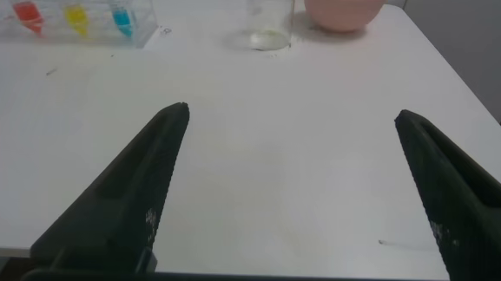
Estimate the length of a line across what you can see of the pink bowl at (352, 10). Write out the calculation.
Real size ≈ 12.8 cm
Edge pixels: (305, 2), (385, 2)
Size in pixels = 385 - 305 = 80 px
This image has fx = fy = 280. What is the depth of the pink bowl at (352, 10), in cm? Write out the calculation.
Depth = focal length × real size / size in pixels = 280 × 12.8 / 80 = 44.8 cm
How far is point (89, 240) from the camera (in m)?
0.063
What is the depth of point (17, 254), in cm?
21.1
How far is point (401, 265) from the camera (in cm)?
21.0
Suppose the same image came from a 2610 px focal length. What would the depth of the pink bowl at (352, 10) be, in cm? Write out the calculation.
Depth = focal length × real size / size in pixels = 2610 × 12.8 / 80 = 417.6 cm
